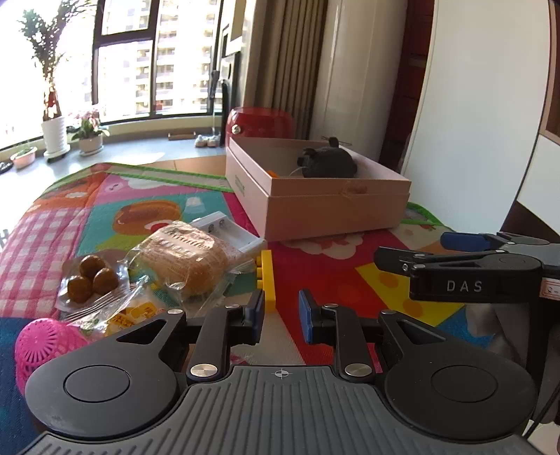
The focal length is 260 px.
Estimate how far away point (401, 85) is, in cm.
101.2
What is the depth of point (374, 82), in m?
0.880
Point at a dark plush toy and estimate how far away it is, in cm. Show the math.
Pixel: (327, 162)
Endpoints: (299, 157), (351, 157)
Span in the image = 351 - 299 = 52 px
Real span ≈ 8.2 cm
Depth = focal length × real span / span in the image = 260 × 8.2 / 52 = 41.0 cm
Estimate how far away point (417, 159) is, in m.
0.824
